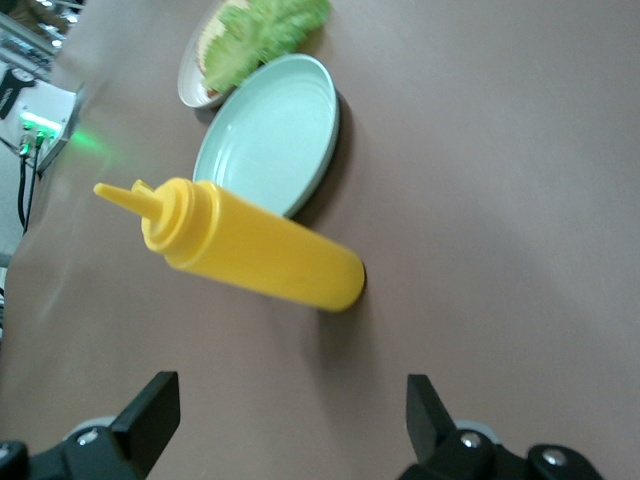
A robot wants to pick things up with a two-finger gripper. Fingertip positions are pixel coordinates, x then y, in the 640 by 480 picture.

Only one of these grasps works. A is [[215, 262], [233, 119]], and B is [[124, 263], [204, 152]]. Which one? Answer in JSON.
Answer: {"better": "B", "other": "misses"}

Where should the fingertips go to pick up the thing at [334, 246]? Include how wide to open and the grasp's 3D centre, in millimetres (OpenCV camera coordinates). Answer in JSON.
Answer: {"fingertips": [[157, 271], [168, 162]], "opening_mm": 61, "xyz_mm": [-77, -14, 187]}

